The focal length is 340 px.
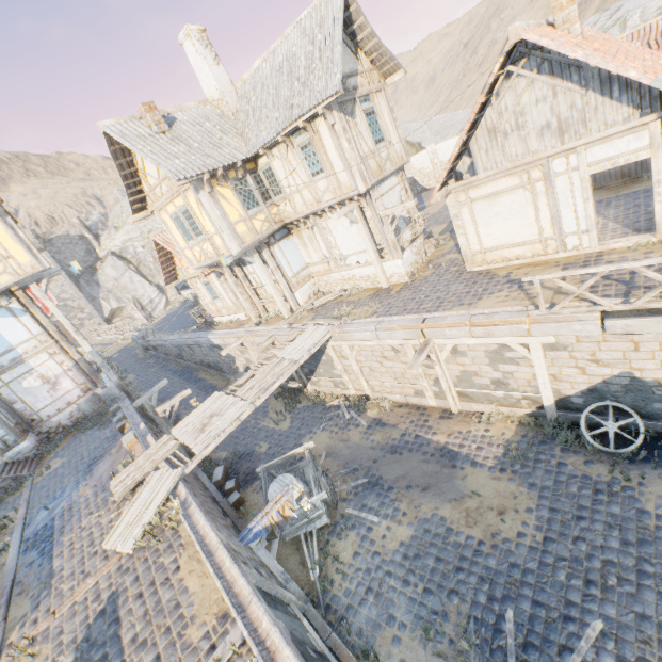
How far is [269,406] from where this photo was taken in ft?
56.1

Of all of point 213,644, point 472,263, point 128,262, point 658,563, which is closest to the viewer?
point 213,644

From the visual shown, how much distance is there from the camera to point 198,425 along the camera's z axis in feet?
35.4

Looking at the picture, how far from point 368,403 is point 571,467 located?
6.92 meters

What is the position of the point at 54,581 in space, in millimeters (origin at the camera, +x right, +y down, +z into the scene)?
(-6470, 5869, 8035)

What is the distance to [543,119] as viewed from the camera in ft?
28.6

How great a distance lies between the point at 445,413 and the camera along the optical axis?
11.7 m

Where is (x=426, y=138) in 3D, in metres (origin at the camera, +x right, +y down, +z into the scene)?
(9.10, -18.29, 32.15)

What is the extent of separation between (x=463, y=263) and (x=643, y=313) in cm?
663

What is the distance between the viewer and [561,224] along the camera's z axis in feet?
32.5

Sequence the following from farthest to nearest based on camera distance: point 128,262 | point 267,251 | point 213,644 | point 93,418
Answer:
point 128,262
point 93,418
point 267,251
point 213,644

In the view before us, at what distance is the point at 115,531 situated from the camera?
27.8 feet

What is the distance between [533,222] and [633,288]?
347 centimetres

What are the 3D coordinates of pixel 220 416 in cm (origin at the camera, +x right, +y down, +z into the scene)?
(-348, 267, 1073)

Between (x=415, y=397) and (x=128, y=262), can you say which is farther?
(x=128, y=262)

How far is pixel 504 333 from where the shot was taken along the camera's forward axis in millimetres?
8865

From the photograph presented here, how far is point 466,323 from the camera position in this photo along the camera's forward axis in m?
9.46

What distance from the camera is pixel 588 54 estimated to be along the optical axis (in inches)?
279

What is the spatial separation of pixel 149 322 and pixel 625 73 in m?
37.0

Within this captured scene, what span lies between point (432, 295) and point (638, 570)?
8260 millimetres

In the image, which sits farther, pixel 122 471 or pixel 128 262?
pixel 128 262

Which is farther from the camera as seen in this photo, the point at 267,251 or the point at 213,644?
the point at 267,251

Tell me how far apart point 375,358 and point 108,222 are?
179 ft
